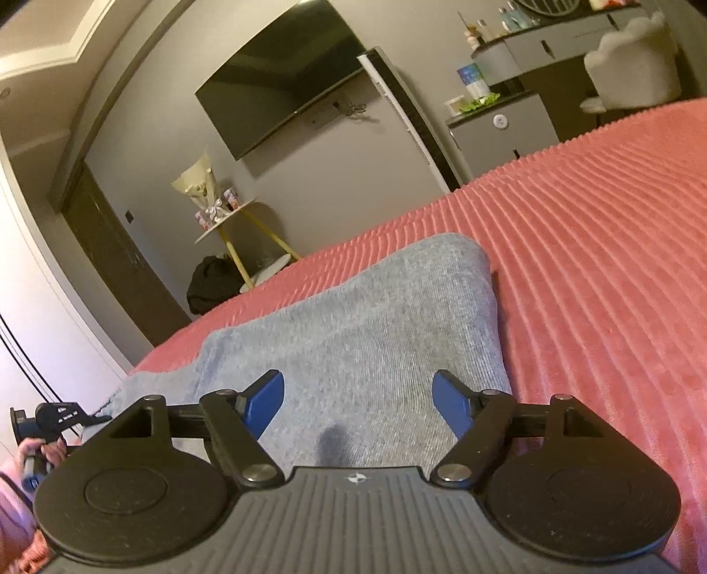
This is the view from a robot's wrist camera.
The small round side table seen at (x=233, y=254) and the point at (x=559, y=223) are 6.1 ft apart.
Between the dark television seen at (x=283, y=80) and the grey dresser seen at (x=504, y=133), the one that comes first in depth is the grey dresser.
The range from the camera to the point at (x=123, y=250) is 8.2 ft.
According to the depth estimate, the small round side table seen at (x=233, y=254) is 6.0 ft from the camera.
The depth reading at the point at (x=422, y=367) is 0.6 ft.
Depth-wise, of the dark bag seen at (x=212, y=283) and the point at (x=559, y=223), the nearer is the point at (x=559, y=223).
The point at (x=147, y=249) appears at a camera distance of 8.3 ft.
